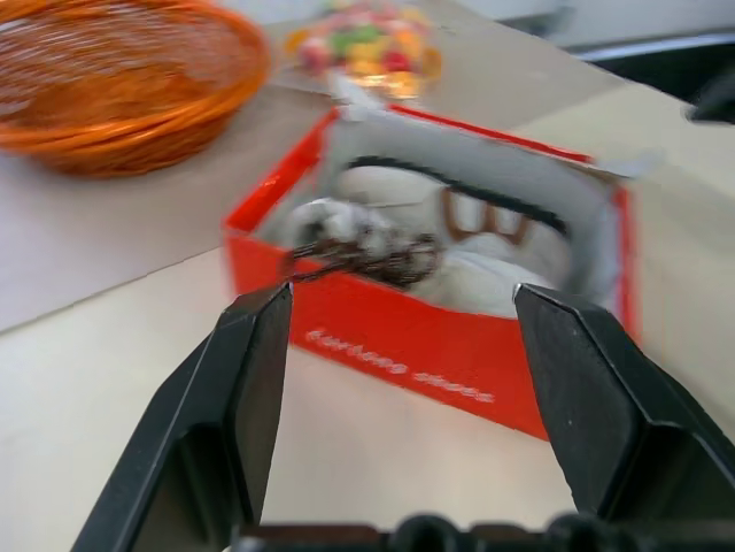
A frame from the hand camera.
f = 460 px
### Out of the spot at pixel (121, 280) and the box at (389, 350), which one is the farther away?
The spot at pixel (121, 280).

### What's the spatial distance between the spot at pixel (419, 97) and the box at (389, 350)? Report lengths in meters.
Around 0.358 m.

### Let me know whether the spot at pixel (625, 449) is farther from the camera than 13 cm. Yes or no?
No.

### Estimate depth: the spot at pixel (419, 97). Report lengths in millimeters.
Around 492 mm.

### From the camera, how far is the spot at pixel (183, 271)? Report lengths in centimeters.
Around 30.3 cm.

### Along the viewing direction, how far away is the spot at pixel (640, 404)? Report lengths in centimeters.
Around 6.1 cm.

